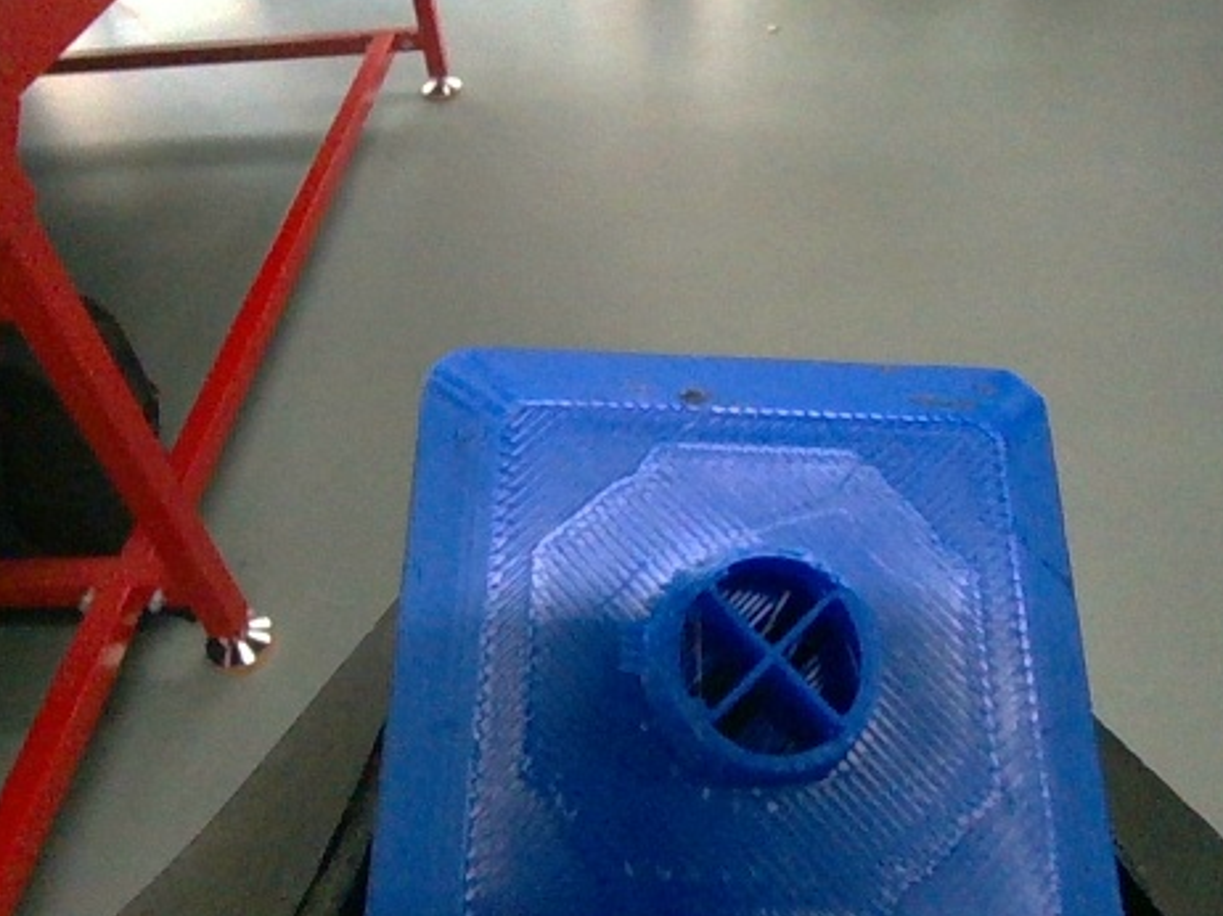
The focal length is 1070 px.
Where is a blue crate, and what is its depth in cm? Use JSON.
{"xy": [739, 700], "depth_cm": 6.3}
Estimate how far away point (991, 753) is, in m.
0.06
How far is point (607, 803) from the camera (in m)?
0.06
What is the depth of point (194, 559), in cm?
116.6
